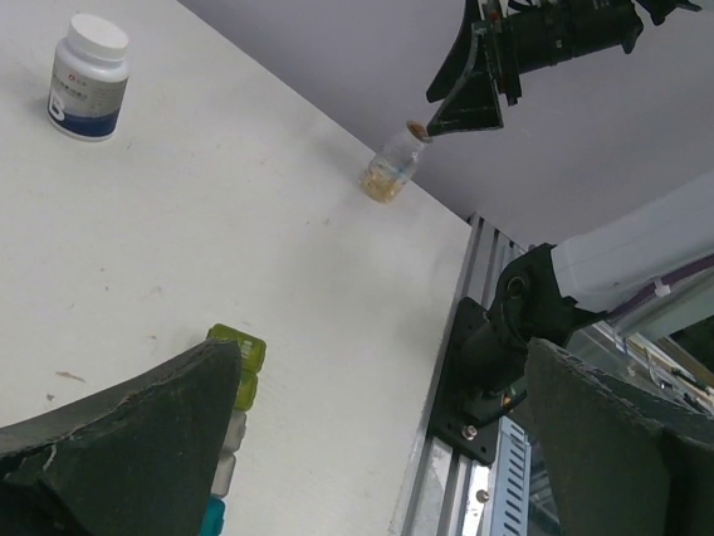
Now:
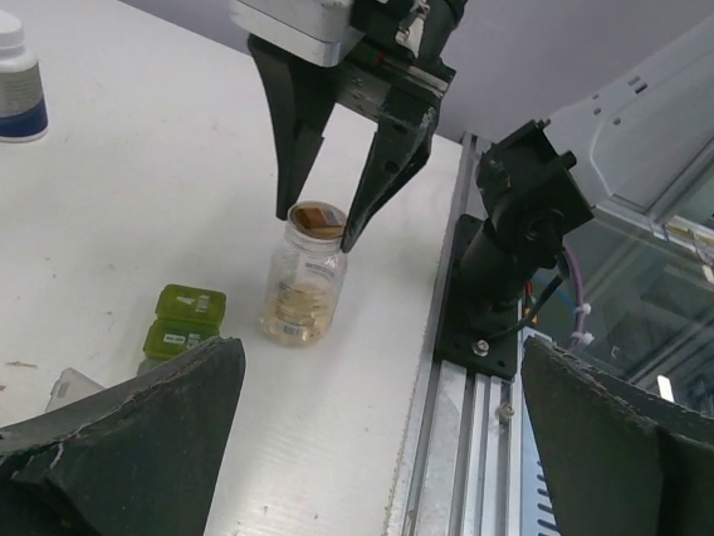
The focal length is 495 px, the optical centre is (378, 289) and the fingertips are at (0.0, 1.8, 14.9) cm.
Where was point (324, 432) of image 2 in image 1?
[330, 490]
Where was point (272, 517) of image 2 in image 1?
out of view
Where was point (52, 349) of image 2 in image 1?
[99, 364]
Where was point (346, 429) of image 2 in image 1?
[348, 491]
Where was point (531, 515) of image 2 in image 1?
out of view
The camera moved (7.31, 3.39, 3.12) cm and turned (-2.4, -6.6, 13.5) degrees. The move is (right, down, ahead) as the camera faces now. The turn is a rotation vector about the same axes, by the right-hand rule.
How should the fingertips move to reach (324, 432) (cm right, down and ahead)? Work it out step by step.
In image 1: (330, 490)
Lens distortion: small
Without the rotation = (330, 490) rotated by (2.4, 6.6, -13.5) degrees = (432, 465)
Parallax in x = 432 - 324 = 108 px
Pixels from centre = 432 - 378 = 54 px
Depth = (focal length × move right - pixels from centre × move ahead) / parallax = (495 × 7.31 - 54 × 3.12) / 108 = (3618.45 - 168.48) / 108 = 3449.97 / 108 = 31.9 cm
Right of the camera = (x - centre x) × depth / focal length = (324 - 378) × 31.9 / 495 = -3.5 cm
Down from the camera = (y - centre y) × depth / focal length = (432 - 289) × 31.9 / 495 = 9.2 cm
From the fingertips = (right, down, depth) - fingertips = (-3.5, 9.2, 31.9) - (0.0, 1.8, 14.9) = (-3.5, 7.4, 17.0) cm
Between the fingers? no
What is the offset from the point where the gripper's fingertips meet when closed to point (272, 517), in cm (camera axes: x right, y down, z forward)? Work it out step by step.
In image 1: out of view, so can't triangulate
Depth ≈ 27.3 cm
Right of the camera = (x - centre x) × depth / focal length = (272 - 378) × 27.3 / 495 = -5.8 cm
Down from the camera = (y - centre y) × depth / focal length = (517 - 289) × 27.3 / 495 = 12.6 cm
From the fingertips = (right, down, depth) - fingertips = (-5.8, 12.6, 27.3) - (0.0, 1.8, 14.9) = (-5.8, 10.8, 12.4) cm
Between the fingers? no
